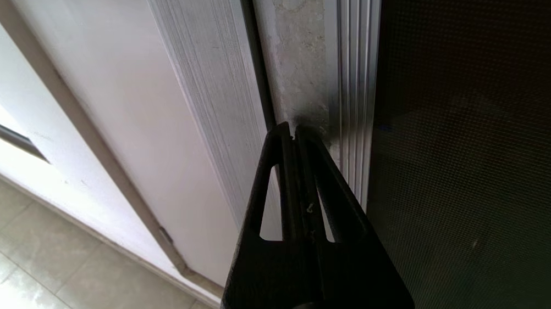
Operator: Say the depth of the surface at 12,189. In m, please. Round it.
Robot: The depth is 2.05 metres.
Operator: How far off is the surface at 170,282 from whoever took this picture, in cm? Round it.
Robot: It's roughly 147 centimetres from the lens.
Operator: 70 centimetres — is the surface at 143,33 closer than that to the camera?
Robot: Yes
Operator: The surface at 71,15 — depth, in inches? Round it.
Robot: Maybe 20 inches.
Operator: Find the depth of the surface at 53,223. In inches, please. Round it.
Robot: It's about 72 inches away.
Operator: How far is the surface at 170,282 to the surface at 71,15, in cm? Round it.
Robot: roughly 121 centimetres
